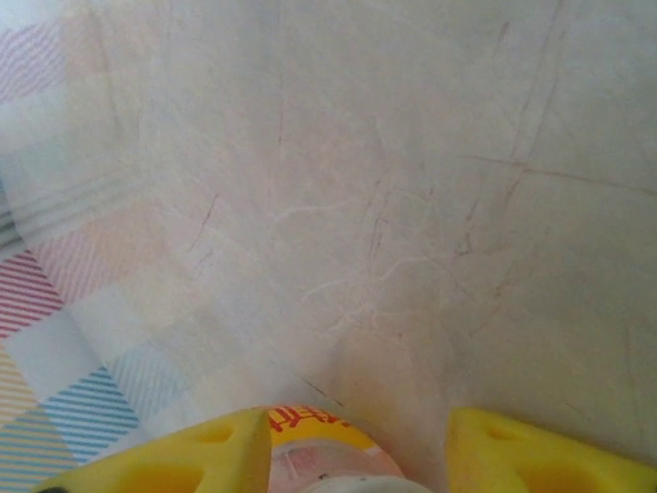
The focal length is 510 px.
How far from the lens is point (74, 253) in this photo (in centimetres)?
35.7

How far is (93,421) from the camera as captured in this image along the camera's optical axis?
624 millimetres

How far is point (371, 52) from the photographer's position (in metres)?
0.072

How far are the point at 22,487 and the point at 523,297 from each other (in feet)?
2.215

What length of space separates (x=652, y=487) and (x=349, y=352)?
0.229 ft

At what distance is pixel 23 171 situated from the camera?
1.151 ft

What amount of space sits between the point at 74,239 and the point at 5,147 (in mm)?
99

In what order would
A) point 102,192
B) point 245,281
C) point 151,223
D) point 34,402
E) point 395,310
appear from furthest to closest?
point 34,402, point 102,192, point 151,223, point 245,281, point 395,310

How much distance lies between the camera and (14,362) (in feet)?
1.997

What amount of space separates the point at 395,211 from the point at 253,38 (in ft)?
0.133

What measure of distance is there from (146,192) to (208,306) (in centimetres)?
4.5

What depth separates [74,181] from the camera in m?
0.252

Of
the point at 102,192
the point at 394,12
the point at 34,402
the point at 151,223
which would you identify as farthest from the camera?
the point at 34,402

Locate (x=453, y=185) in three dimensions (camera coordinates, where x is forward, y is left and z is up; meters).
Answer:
(0.072, -0.018, 0.009)

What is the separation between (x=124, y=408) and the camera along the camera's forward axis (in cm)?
64.2

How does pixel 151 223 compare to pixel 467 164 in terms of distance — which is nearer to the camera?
pixel 467 164

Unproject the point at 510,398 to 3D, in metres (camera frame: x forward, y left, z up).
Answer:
(0.085, -0.031, -0.026)

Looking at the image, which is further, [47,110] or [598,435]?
[47,110]

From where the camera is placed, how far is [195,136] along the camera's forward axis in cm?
12.7

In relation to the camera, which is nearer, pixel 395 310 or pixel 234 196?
pixel 395 310

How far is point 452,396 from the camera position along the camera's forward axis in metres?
0.097

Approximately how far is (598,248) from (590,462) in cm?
3.1

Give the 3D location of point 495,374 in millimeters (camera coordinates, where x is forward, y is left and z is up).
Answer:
(85, -28, -22)
